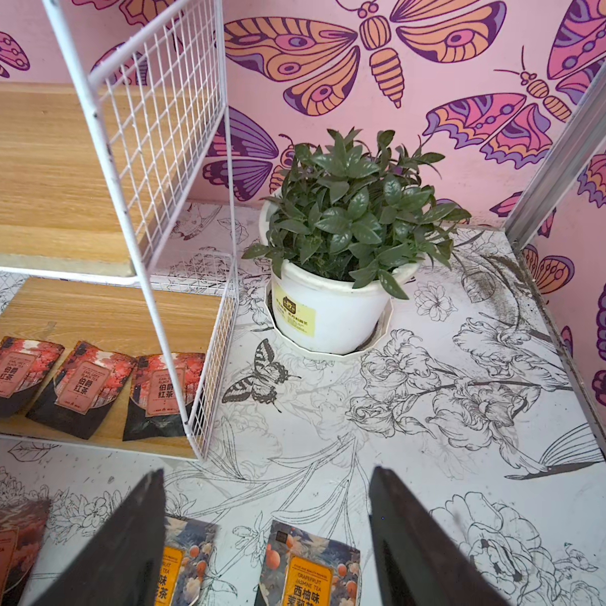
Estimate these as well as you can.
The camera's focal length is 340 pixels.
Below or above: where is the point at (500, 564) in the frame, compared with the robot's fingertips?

Below.

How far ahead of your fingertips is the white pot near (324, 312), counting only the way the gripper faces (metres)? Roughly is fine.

0.23 metres.

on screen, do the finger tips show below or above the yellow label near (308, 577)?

Above.

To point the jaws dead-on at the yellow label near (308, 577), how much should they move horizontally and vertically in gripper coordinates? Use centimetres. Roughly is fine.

3 centimetres right, then 24 centimetres down.

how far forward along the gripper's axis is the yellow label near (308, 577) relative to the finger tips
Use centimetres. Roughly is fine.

10 centimetres.

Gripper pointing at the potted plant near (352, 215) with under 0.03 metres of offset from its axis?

No.

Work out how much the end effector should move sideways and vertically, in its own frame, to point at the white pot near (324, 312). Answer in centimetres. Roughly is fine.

5 centimetres right, then 8 centimetres down.

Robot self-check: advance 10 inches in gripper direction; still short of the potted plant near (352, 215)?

No.

